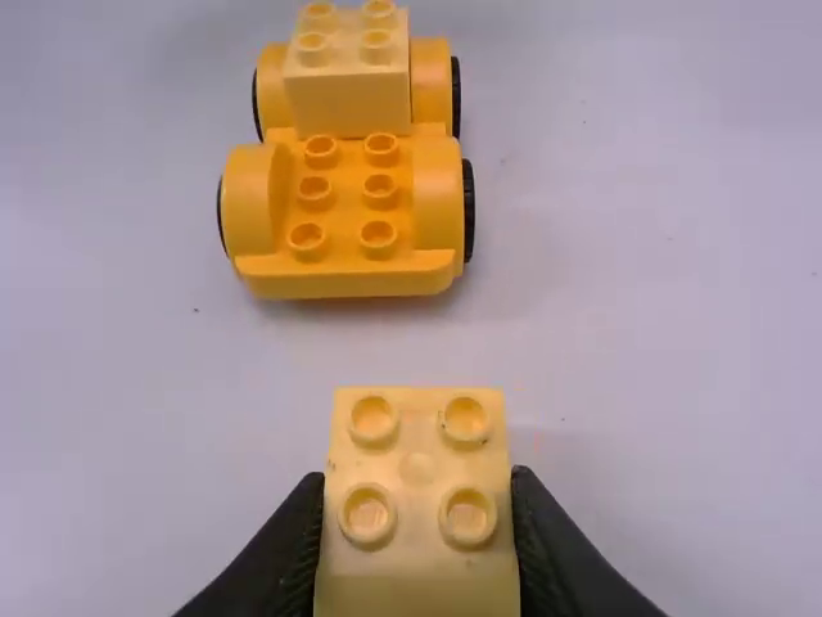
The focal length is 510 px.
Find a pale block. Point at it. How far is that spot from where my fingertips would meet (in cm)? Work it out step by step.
Where the fingertips would meet: at (416, 499), depth: about 9.5 cm
Pale block: at (418, 579), depth: about 7.7 cm
Ahead = object depth - fingertip depth = 7.7 - 9.5 = -1.8 cm
Right of the fingertips: about 0.0 cm
Down from the fingertips: about 0.6 cm
Total distance = sqrt(ahead^2 + right^2 + down^2) = sqrt((-1.8)^2 + 0.0^2 + 0.6^2) = 1.9 cm
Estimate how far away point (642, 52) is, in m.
0.199
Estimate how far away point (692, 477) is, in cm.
10.5
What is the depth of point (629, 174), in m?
0.158
